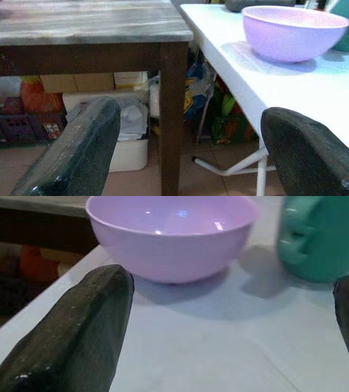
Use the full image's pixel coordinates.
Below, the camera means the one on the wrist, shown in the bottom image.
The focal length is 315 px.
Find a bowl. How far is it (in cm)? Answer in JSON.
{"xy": [171, 226], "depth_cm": 31.9}
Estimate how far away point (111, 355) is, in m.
0.082
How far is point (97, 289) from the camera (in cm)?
7.6
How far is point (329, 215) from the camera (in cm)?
23.9
